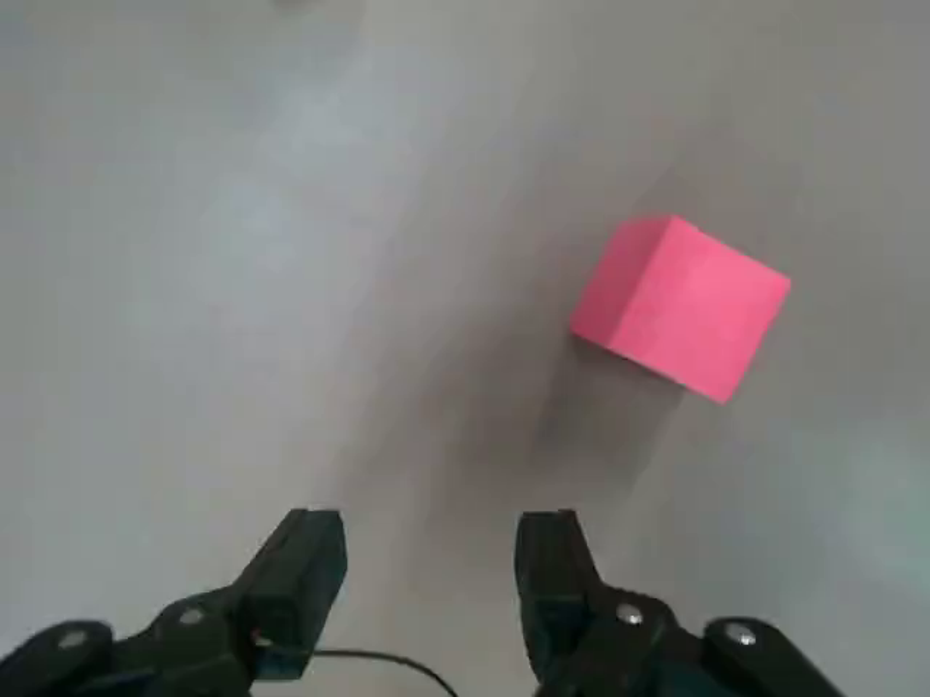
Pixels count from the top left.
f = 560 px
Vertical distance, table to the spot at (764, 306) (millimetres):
60
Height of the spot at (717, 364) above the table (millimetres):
60
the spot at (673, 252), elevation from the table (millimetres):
59
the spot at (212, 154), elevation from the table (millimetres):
0
